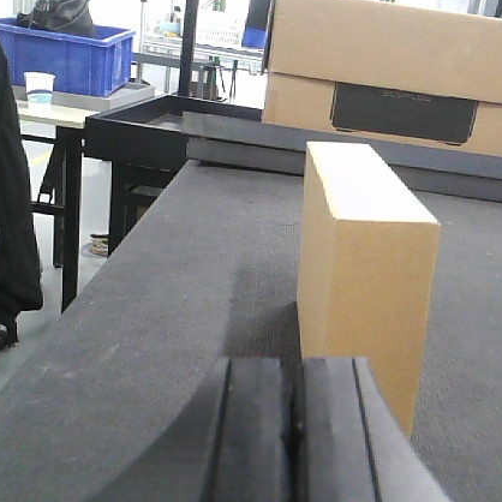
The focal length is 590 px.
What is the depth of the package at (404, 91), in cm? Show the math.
True size ≈ 21.6 cm
Edge pixels: (398, 140), (417, 8)
Apparent size = sqrt((417 - 398)^2 + (140 - 8)^2) = 133 px
Depth = focal length * true size / apparent size = 590 * 21.6 / 133 = 95.8 cm
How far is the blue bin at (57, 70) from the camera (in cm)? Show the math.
True size ≈ 14.9 cm
Edge pixels: (56, 90), (61, 34)
Apparent size = sqrt((61 - 56)^2 + (90 - 34)^2) = 56 px
Depth = focal length * true size / apparent size = 590 * 14.9 / 56 = 157.0 cm
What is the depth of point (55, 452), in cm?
33.1
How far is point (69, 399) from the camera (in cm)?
37.8
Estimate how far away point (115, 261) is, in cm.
59.9
